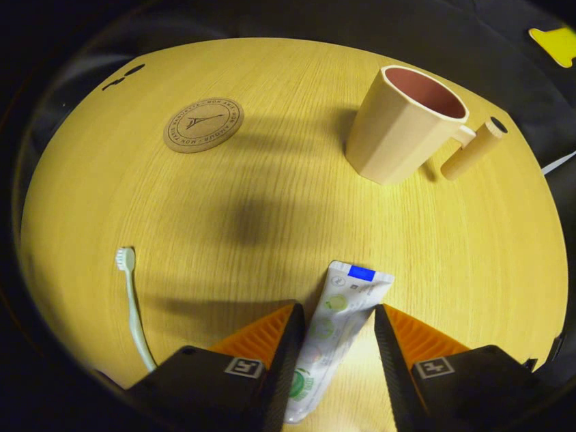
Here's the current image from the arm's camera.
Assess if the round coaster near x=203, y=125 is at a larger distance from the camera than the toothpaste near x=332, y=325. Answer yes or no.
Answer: Yes
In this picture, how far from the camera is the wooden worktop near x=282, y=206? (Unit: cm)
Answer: Somewhere near 16.9 cm.
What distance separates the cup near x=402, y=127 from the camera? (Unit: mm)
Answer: 119 mm.
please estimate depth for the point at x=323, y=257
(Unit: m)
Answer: Its depth is about 0.155 m.
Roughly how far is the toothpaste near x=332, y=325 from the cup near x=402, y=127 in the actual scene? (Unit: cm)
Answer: About 15.5 cm apart.
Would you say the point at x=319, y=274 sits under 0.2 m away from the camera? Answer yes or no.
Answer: Yes
